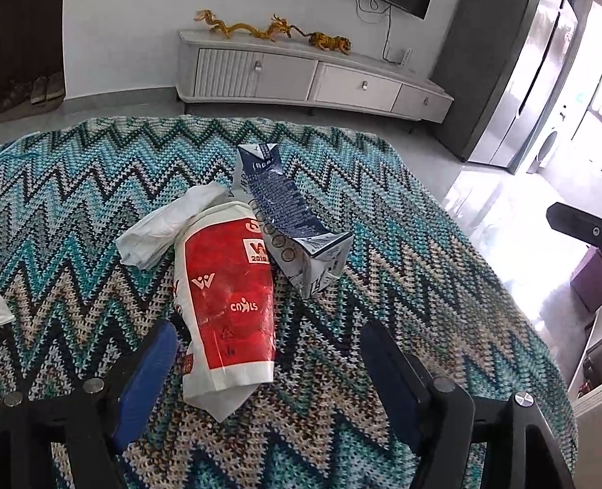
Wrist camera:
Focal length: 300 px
Query: the camera and the spot at (323, 478) less than 20 cm apart?
Result: yep
Query: whats closer to the camera the spot at (230, 268) or the spot at (219, 213)
Reply in plain English.
Result: The spot at (230, 268) and the spot at (219, 213) differ in depth, and the closer of them is the spot at (230, 268).
Query: What's the length of the vector from the spot at (230, 268) to the spot at (323, 478)? Reply in plain English.
Result: The actual distance between the spot at (230, 268) and the spot at (323, 478) is close to 13.6 cm.
Query: What's the z-distance of the spot at (118, 85) from the camera? Reply in plain English.
Result: Along the camera's viewing axis, the spot at (118, 85) is 115.7 cm out.
